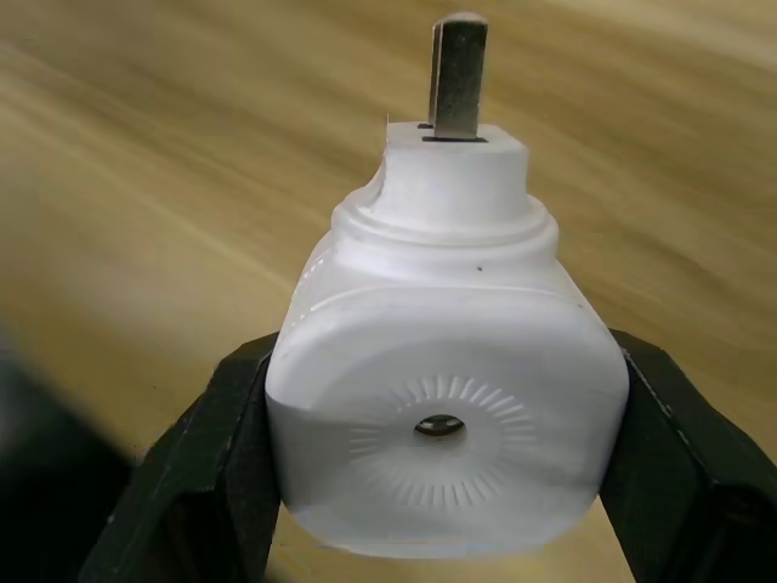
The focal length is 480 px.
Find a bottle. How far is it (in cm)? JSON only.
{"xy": [449, 379], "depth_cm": 6.9}
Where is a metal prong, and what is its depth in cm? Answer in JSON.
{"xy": [459, 33], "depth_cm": 6.7}
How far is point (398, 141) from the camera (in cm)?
6.9
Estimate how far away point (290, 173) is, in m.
0.18
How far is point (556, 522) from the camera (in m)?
0.08
